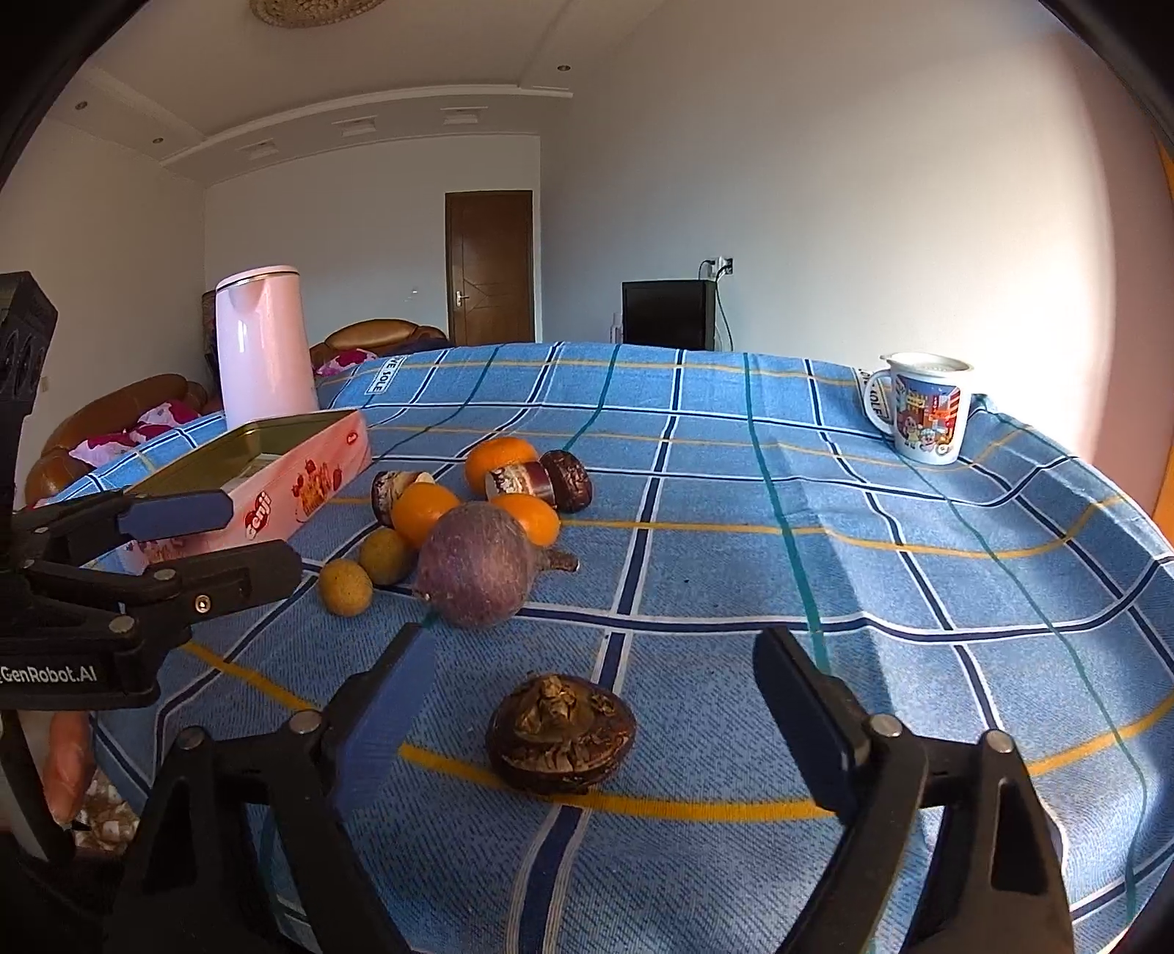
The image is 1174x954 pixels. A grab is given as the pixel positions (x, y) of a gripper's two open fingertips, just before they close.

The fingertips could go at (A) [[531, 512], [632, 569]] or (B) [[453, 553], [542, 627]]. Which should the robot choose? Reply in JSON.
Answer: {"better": "B", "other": "misses"}

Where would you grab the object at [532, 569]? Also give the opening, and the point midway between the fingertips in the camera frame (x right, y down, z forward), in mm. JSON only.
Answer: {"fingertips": [[406, 580], [596, 596]], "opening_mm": 79, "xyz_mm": [-38, 32, 171]}

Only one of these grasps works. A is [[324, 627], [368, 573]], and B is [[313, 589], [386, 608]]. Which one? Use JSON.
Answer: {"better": "B", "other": "blocked"}

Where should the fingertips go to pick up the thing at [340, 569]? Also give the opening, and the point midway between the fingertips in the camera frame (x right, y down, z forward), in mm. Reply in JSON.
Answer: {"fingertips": [[307, 589], [395, 607]], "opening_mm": 52, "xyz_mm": [-109, 41, 177]}

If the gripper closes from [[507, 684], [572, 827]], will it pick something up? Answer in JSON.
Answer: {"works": true}

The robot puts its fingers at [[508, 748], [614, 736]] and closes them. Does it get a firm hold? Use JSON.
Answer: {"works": false, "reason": "too_narrow"}

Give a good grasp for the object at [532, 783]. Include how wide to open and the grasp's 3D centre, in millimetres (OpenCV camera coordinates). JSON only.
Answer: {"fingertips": [[451, 748], [672, 729]], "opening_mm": 65, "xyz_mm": [-9, 68, 116]}

